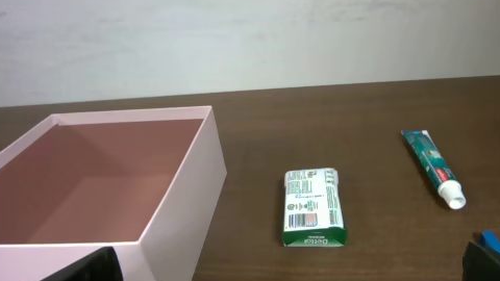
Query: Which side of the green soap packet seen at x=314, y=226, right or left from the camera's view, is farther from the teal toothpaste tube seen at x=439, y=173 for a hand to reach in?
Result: Left
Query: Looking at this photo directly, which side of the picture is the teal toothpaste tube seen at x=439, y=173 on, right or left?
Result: Right
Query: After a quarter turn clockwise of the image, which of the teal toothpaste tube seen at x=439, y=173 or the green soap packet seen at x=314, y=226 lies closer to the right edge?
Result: The teal toothpaste tube
